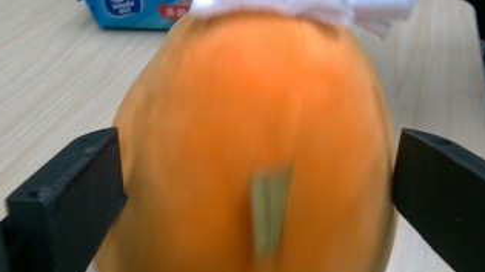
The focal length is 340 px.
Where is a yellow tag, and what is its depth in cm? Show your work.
Pixel: (270, 180)
Endpoints: (270, 169), (270, 255)
Size in pixels = 255 - 169 = 86 px
Actual size ≈ 2.1 cm
Depth = focal length * actual size / size in pixels = 340 * 2.1 / 86 = 8.3 cm
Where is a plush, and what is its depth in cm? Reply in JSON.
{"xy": [253, 96], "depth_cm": 8.9}
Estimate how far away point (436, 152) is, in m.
0.08
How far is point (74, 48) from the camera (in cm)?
29.7
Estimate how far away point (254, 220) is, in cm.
7.5
